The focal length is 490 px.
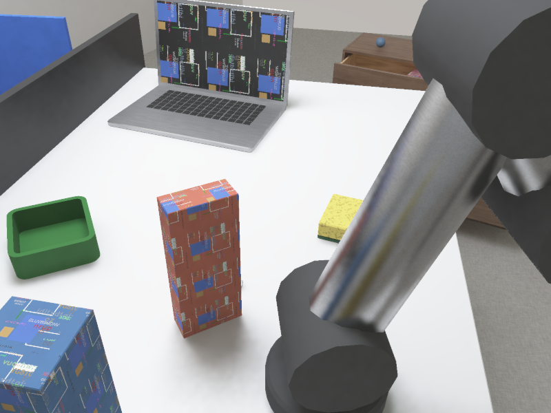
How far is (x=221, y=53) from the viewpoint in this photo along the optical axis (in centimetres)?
118.8

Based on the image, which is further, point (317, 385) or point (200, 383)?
point (200, 383)

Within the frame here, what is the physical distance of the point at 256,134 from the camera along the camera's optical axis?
3.499 feet

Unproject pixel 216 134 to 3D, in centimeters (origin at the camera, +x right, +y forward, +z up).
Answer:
(-12.7, 106.2, 15.5)

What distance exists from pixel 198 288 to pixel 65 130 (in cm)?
64.2

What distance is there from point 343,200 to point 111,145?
517 mm

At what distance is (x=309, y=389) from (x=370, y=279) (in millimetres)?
132

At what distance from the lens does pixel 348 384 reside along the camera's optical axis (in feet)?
1.575

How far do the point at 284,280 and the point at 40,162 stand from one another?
659mm

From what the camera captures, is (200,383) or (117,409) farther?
(200,383)

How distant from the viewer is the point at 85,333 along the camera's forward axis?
1.280 ft

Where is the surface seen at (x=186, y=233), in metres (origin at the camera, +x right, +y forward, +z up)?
(-0.097, 0.539, -0.029)

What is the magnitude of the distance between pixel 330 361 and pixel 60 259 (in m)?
0.451

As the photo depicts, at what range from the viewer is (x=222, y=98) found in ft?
3.990

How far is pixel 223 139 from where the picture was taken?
104.5 centimetres

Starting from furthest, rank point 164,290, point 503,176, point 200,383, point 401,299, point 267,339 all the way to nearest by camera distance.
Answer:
point 164,290, point 267,339, point 200,383, point 401,299, point 503,176

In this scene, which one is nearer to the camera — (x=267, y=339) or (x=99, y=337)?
(x=99, y=337)

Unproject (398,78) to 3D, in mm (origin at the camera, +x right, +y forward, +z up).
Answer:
(500, 2002, 520)

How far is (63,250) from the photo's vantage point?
70.9cm

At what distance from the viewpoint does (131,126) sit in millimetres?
1088

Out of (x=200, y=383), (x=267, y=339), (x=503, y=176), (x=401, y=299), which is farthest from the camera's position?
(x=267, y=339)

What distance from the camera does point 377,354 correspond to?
0.457 m

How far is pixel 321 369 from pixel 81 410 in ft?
0.692
